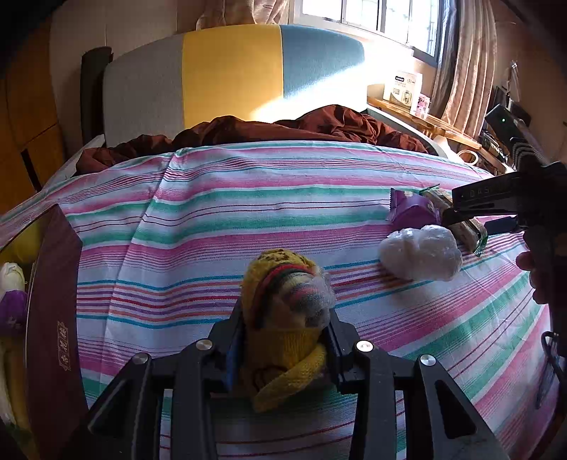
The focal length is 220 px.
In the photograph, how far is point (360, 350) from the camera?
0.071 metres

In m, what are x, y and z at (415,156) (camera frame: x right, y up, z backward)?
(0.267, 0.184, -0.348)

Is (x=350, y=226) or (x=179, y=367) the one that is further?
(x=350, y=226)

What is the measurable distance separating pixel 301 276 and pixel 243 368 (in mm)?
50

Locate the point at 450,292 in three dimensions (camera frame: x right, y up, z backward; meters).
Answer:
(0.142, -0.038, -0.141)

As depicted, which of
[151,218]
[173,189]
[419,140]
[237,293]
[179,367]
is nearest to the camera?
[179,367]

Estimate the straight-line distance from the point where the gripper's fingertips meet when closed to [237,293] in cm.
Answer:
2.9

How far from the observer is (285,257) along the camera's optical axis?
98mm

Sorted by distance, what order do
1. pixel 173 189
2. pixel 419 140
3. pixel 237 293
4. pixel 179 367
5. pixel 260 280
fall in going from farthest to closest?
pixel 419 140, pixel 173 189, pixel 237 293, pixel 260 280, pixel 179 367

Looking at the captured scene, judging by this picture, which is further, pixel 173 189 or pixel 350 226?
pixel 173 189

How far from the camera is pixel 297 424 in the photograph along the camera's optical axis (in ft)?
0.265

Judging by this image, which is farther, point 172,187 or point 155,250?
point 172,187

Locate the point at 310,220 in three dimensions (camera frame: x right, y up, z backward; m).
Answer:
(0.025, 0.023, -0.187)

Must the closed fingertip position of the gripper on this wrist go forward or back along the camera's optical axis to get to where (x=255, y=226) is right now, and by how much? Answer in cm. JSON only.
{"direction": "forward", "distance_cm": 4.6}

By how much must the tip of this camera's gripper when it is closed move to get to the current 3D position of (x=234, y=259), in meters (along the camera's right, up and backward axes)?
(-0.034, 0.026, -0.021)

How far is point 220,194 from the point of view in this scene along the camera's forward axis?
0.674 ft

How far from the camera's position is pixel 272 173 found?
239mm

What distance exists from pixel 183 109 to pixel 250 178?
68.0 cm

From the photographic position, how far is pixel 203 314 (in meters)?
0.122

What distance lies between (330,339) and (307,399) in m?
0.043

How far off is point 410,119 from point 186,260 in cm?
101.9

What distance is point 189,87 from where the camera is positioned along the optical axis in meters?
0.582

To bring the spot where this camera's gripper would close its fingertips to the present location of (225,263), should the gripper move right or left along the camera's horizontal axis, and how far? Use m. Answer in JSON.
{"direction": "left", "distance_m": 0.039}

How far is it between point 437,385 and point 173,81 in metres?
0.945

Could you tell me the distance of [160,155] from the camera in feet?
0.907

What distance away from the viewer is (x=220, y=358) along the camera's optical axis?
0.070 m

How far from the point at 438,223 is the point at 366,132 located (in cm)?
44.8
